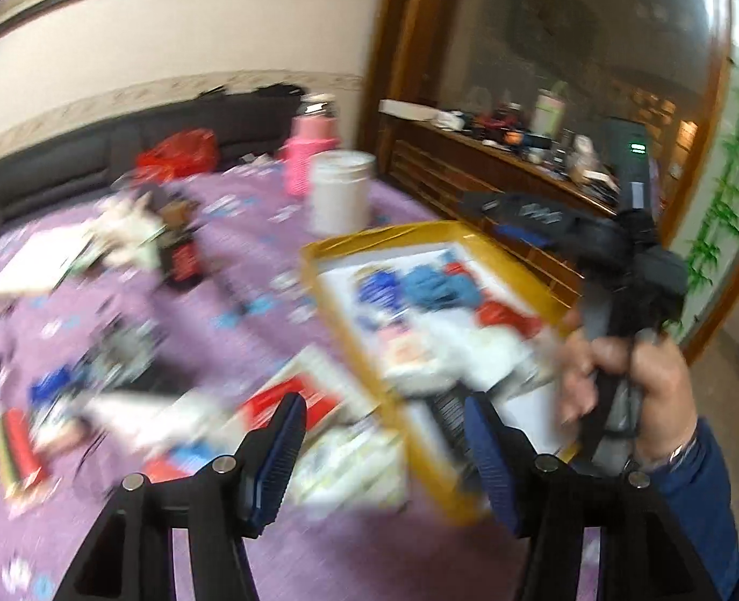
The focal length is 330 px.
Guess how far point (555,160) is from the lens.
0.886 metres
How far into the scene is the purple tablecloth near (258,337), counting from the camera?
0.298 metres
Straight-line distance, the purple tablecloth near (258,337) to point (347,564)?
0.211 metres
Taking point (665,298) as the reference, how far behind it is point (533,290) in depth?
0.240 metres
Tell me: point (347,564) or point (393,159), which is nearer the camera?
point (347,564)
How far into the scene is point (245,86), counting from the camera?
1.340 metres
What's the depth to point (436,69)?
1.276 metres
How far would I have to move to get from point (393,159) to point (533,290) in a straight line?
1.229 metres
